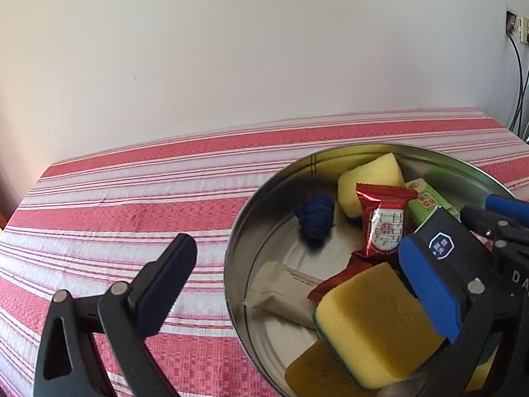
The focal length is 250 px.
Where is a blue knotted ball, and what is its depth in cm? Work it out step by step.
Location: (316, 220)
Edge pixels: (296, 216), (333, 216)
Span in pixels = 333 - 296 = 37 px
Real span ≈ 3.5 cm
Distance from the camera = focal length × real span / span in pixels = 250 × 3.5 / 37 = 23.6 cm
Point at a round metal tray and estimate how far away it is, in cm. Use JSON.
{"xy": [240, 232], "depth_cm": 17.6}
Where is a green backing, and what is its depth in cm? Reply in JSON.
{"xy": [338, 352], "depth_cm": 10.8}
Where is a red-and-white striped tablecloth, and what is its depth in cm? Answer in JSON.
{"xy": [123, 196], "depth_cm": 30.1}
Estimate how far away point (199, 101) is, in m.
0.42
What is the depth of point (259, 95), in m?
0.44
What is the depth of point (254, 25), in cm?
36.2
